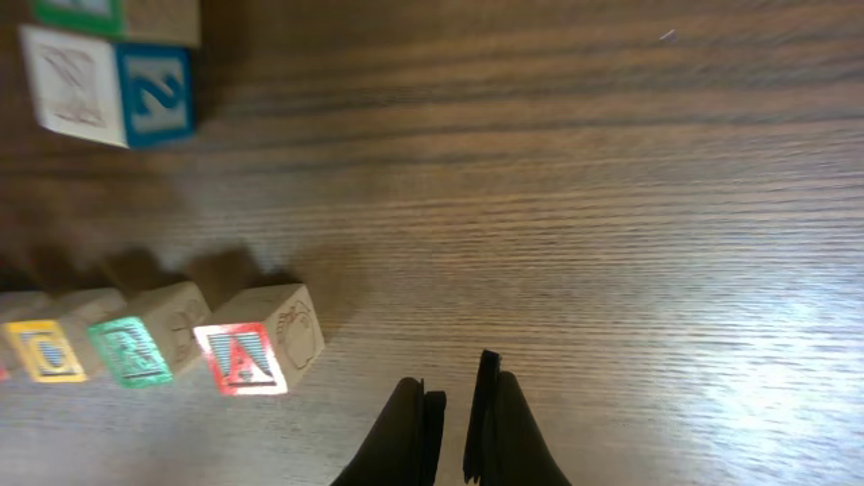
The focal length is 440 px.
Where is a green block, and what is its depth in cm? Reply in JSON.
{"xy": [124, 343], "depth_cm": 16.6}
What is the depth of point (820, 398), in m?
0.14
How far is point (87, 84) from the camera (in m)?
0.13
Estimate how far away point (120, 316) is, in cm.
16.4
